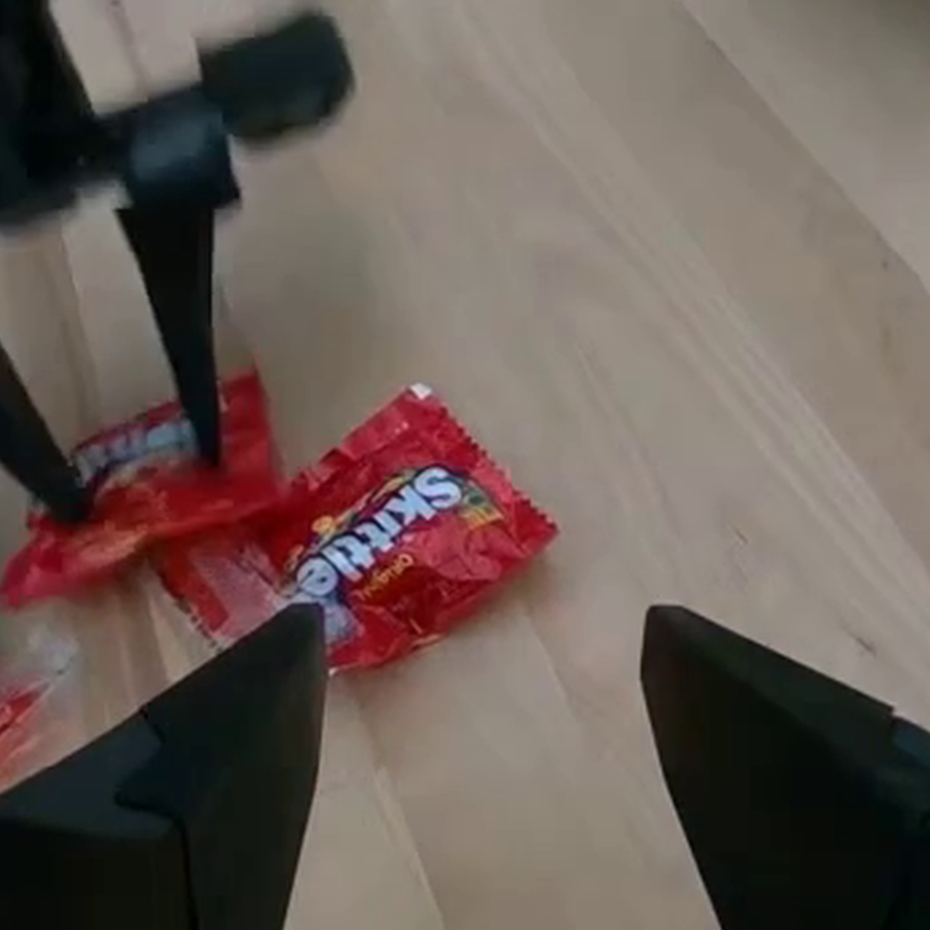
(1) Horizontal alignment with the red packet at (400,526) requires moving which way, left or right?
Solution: Left, I think.
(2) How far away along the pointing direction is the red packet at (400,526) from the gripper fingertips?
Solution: Roughly 10.6 centimeters ahead of the tips.
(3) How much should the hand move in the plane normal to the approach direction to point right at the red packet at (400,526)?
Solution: Go 1.3 centimeters to the left and 3.1 centimeters down.
